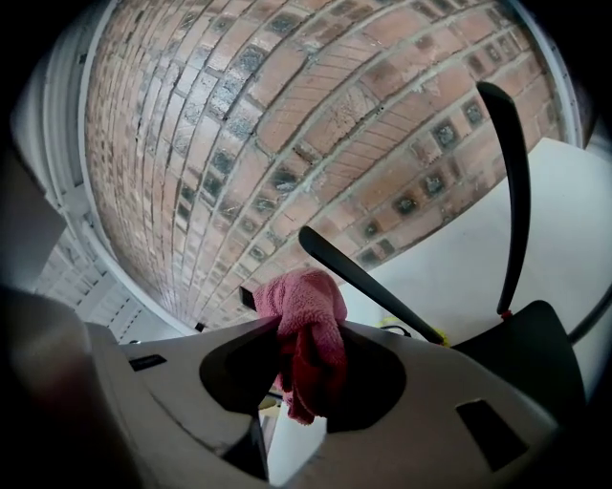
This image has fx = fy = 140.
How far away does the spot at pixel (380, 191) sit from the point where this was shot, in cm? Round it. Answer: About 23cm.
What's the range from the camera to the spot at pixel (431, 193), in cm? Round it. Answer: About 20cm.
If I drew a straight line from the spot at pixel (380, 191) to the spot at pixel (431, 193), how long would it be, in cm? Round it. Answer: About 10cm.
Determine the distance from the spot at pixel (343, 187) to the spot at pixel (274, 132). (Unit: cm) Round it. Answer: About 15cm.
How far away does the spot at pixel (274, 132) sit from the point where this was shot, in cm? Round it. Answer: About 20cm.
